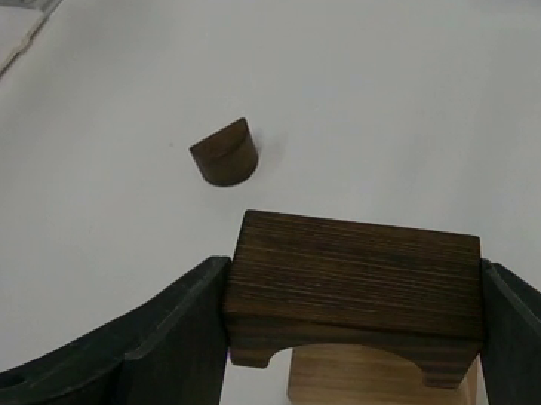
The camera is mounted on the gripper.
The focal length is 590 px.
To place the dark brown arch-shaped wood block near 312,281 at the dark brown half-round wood block near 226,156, the robot would have to move it horizontally to the left in the image.
The vertical direction in the picture that takes the dark brown arch-shaped wood block near 312,281 to the dark brown half-round wood block near 226,156 is up.
the depth move for the dark brown arch-shaped wood block near 312,281 to reach the dark brown half-round wood block near 226,156, relative to the camera, is farther
